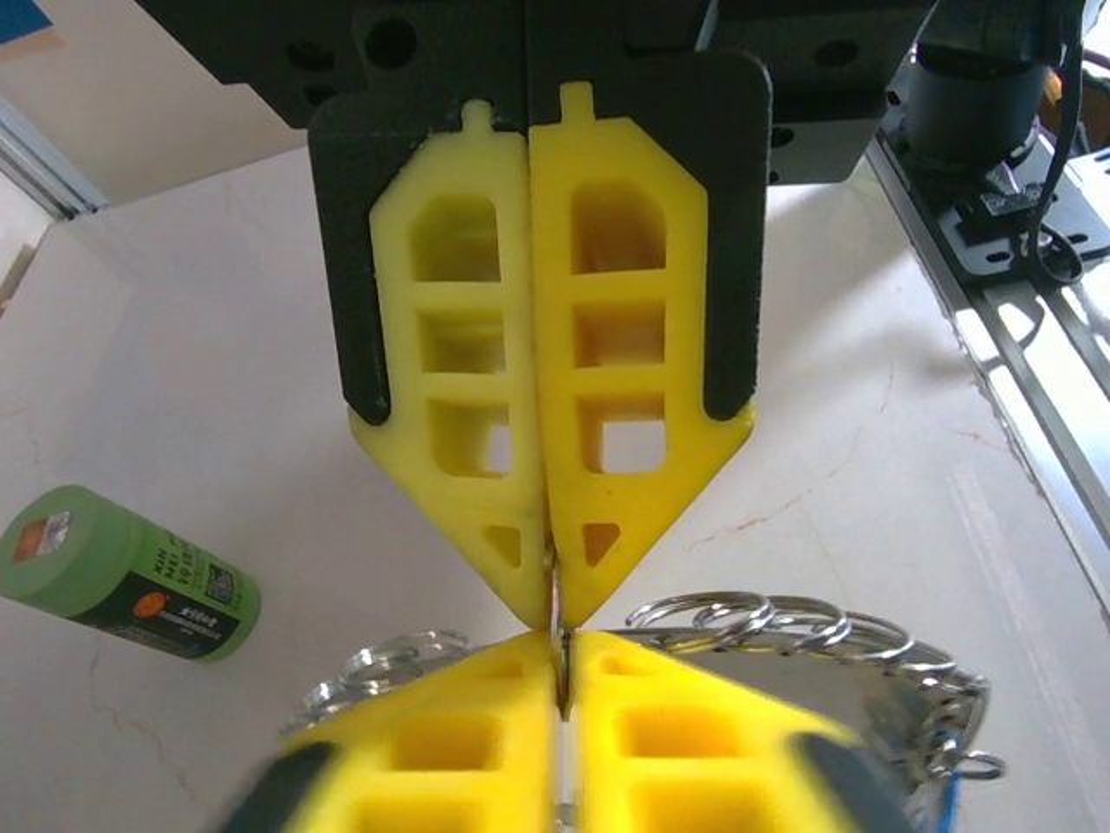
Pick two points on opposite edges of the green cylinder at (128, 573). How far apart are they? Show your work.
Actual size: about 4.9 cm
Endpoints: (109, 631), (147, 521)
Apparent size = sqrt((147 - 109)^2 + (631 - 521)^2) = 116 px
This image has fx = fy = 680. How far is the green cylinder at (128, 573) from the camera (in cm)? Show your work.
Depth = focal length * actual size / apparent size = 680 * 4.9 / 116 = 28.7 cm
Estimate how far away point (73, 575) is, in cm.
26.7
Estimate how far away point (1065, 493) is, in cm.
27.7
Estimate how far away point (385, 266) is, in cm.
8.0
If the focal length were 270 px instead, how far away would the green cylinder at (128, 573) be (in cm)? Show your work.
Depth = focal length * actual size / apparent size = 270 * 4.9 / 116 = 11.4 cm
